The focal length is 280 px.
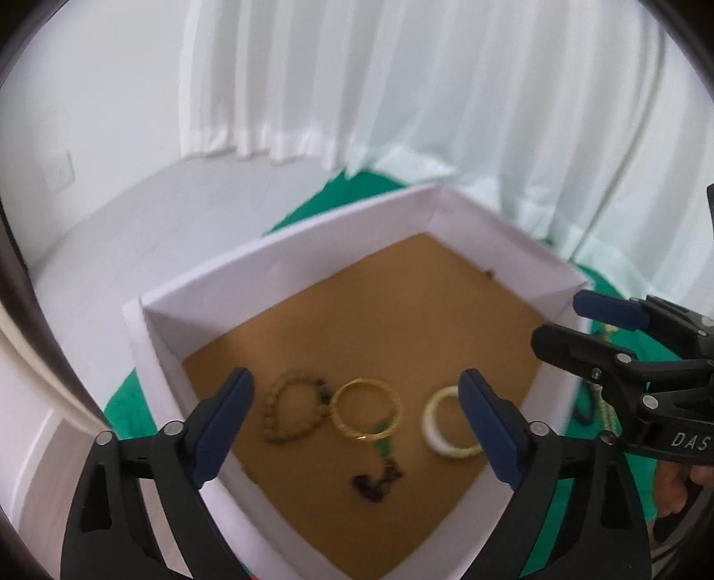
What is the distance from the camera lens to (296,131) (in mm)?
657

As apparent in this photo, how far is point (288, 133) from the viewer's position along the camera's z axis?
65.3 centimetres

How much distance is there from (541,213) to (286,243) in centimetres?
58.7

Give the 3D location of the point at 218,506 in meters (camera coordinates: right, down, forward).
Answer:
(-0.072, 0.112, 0.101)

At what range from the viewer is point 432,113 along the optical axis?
517mm

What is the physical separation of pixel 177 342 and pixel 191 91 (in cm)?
82.3

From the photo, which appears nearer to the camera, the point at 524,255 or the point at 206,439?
the point at 206,439

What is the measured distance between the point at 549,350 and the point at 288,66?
780 millimetres

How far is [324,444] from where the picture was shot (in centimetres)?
22.1

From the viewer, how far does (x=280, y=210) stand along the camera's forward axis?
0.505 meters

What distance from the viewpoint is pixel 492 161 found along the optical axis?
528mm

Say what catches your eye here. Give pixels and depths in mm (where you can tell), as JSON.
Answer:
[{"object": "beaded wooden bracelet", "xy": [295, 408]}, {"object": "white box", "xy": [286, 268], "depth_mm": 302}, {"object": "pale white bangle", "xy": [446, 417]}, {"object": "gold bangle", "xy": [366, 408]}]

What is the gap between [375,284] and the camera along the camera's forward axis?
1.217 ft

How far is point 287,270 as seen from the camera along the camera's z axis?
1.003 ft

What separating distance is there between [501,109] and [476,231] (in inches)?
13.21

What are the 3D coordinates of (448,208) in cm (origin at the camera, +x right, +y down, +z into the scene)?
(15.7, -14.6, 42.5)

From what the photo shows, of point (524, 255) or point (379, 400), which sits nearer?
point (379, 400)

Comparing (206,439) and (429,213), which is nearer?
(206,439)
